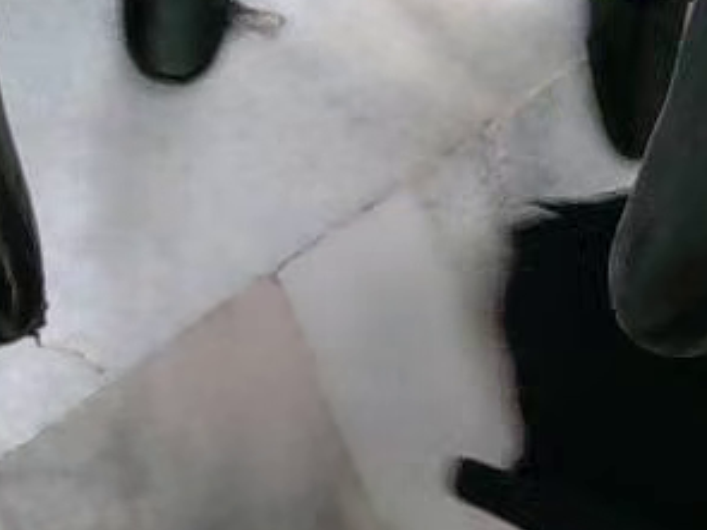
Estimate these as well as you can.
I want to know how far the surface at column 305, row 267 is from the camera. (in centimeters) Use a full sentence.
The surface at column 305, row 267 appears at a camera distance of 65.3 cm.

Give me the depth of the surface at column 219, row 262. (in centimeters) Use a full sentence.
The estimated depth of the surface at column 219, row 262 from the camera is 63.9 cm.

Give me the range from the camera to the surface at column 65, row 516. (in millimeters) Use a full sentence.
The depth of the surface at column 65, row 516 is 613 mm.

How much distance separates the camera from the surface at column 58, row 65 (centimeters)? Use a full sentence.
The estimated depth of the surface at column 58, row 65 from the camera is 61.3 cm.

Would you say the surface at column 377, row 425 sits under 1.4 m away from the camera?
yes

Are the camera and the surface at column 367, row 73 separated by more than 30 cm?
yes

